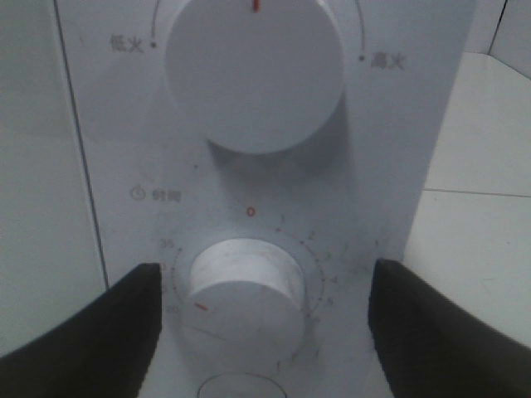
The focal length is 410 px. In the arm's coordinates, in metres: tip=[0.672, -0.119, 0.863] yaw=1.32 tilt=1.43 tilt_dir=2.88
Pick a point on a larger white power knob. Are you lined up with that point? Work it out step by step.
Larger white power knob: at (253, 70)
Going straight down, the gripper lands at: (266, 291)
Offset right in the picture ≈ -0.011 m
Offset up in the picture ≈ -0.006 m, after correcting for the viewing angle (in raw pixels, the point is above the landing spot)
Picture right, in the arm's axes = (cos(yaw), sin(yaw)) = (cos(1.32), sin(1.32)) = (0.248, 0.969)
Picture up, in the arm's axes = (-sin(yaw), cos(yaw)) = (-0.969, 0.248)
Move = offset right · picture right + offset up · picture up = -0.011 · (0.248, 0.969) + (-0.006) · (-0.969, 0.248) = (0.003, -0.012) m
New position = tip + move = (0.672, -0.119) + (0.003, -0.012) = (0.675, -0.131) m
Length of the move = √(0.003² + (-0.012)²) = 0.012 m
Lined up (within 0.02 m)? 0.012 < 0.02, so yes
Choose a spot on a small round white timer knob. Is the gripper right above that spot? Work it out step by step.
Small round white timer knob: at (245, 294)
Going straight down, the gripper lands at: (266, 291)
Offset right in the picture ≈ -0.007 m
Offset up in the picture ≈ -0.006 m
Picture right, in the arm's axes = (cos(yaw), sin(yaw)) = (cos(1.32), sin(1.32)) = (0.248, 0.969)
Picture up, in the arm's axes = (-sin(yaw), cos(yaw)) = (-0.969, 0.248)
Move = offset right · picture right + offset up · picture up = -0.007 · (0.248, 0.969) + (-0.006) · (-0.969, 0.248) = (0.004, -0.008) m
New position = tip + move = (0.672, -0.119) + (0.004, -0.008) = (0.676, -0.127) m
Length of the move = √(0.004² + (-0.008)²) = 0.009 m
Lined up (within 0.02 m)? 0.009 < 0.02, so yes
